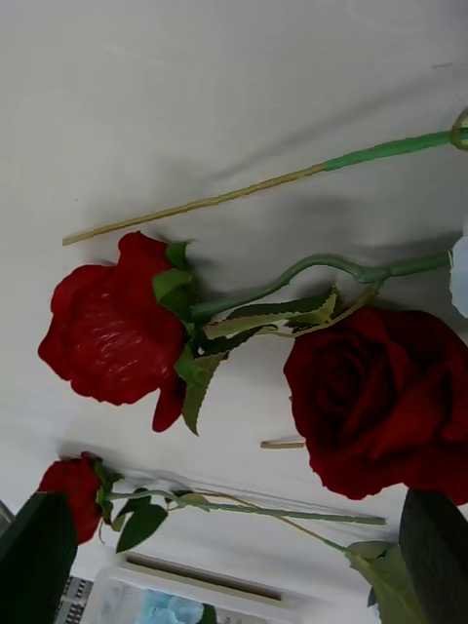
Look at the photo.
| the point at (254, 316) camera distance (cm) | 15.5 |
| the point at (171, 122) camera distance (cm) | 14.5 |
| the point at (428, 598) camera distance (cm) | 8.9 |
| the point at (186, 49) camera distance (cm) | 12.7 |
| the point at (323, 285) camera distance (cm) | 18.5 |
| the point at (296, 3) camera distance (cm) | 11.3 |
